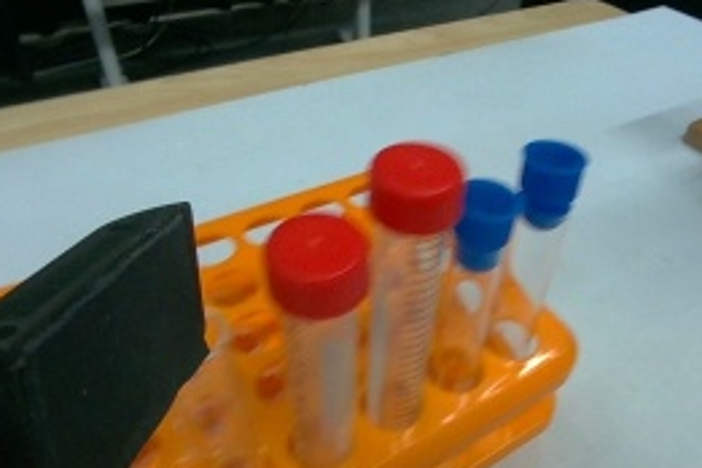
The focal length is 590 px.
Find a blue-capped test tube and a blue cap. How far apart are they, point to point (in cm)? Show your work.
Blue-capped test tube: at (469, 291), depth ≈ 15.1 cm
Blue cap: at (552, 157), depth ≈ 14.7 cm
Offset across the image ≈ 4.0 cm
Depth offset = 15.1 - 14.7 = 0.4 cm
Total distance = sqrt(offset across the image^2 + depth offset^2) = sqrt(4.0^2 + 0.4^2) = 4.0 cm
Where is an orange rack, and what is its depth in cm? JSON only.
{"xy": [410, 466], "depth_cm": 16.1}
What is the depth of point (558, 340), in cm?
19.0
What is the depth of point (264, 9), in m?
2.159
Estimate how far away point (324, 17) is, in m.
2.148
